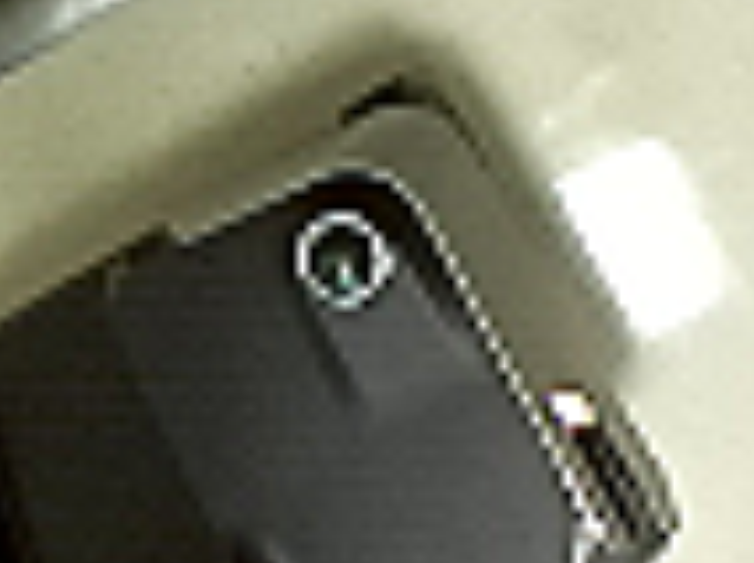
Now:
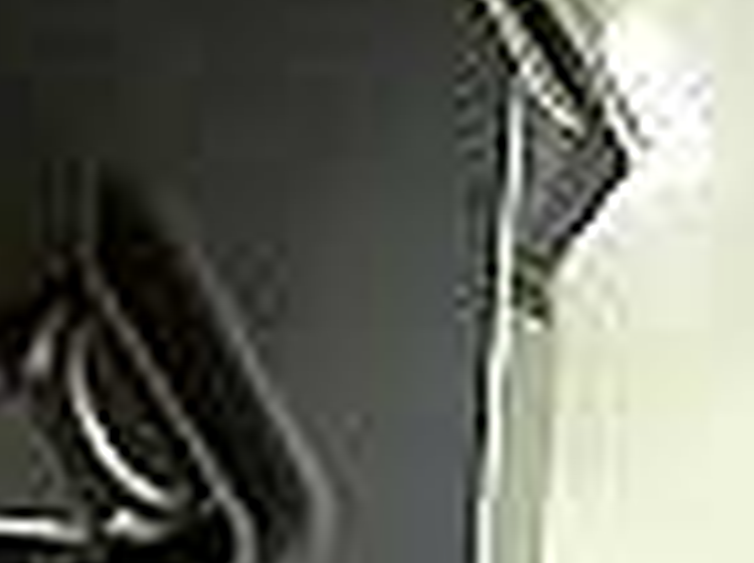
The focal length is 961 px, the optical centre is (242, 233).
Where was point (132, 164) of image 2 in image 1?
[260, 541]
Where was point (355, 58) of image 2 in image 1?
[448, 487]
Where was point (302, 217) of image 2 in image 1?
out of view
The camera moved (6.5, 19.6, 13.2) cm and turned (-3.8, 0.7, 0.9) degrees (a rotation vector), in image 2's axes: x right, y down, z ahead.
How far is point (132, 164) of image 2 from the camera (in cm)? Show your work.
In image 1: (260, 541)
Lens distortion: small
With the camera's turn undone = (260, 541) rotated by (3.8, -0.7, -0.9) degrees = (252, 472)
Parallax in y = 472 - 164 = 308 px
Pixels from centre = 472 - 233 = 239 px
Depth = (focal length · move down - pixels from centre · move ahead) / parallax = (961 · 19.6 - 239 · 13.2) / 308 = (18835.6 - 3154.8) / 308 = 15680.8 / 308 = 50.9 cm
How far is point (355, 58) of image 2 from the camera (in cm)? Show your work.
In image 1: (448, 487)
Lens distortion: small
With the camera's turn undone = (448, 487) rotated by (3.8, -0.7, -0.9) degrees = (436, 416)
Parallax in y = 416 - 58 = 358 px
Pixels from centre = 416 - 233 = 183 px
Depth = (focal length · move down - pixels from centre · move ahead) / parallax = (961 · 19.6 - 183 · 13.2) / 358 = (18835.6 - 2415.6) / 358 = 16420 / 358 = 45.9 cm
